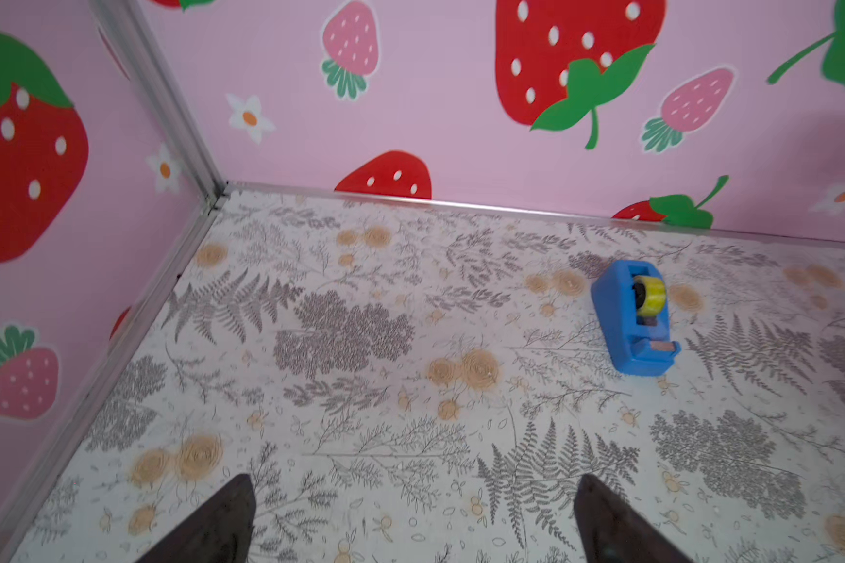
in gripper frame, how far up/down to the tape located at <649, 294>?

0.056 metres down.

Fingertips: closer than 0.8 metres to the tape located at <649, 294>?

Yes.

